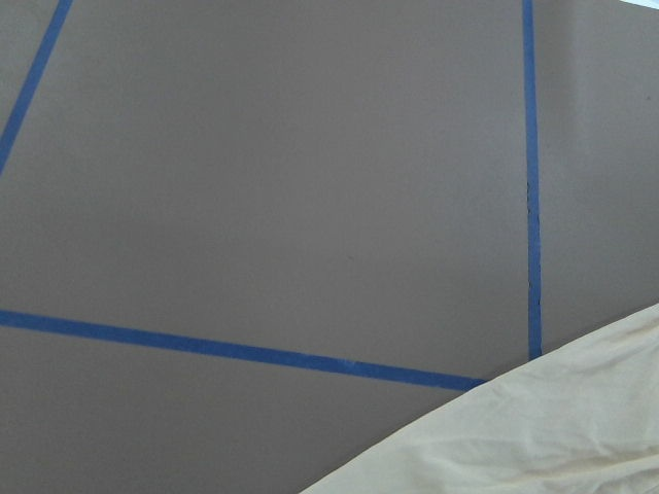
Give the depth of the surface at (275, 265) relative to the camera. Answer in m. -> 0.340 meters.
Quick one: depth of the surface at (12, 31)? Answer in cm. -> 36.7 centimeters.
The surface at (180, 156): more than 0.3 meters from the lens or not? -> Yes.
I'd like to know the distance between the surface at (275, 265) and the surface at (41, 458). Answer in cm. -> 18.3 centimeters.
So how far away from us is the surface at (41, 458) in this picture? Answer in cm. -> 28.2 centimeters.
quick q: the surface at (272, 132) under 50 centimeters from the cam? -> Yes.
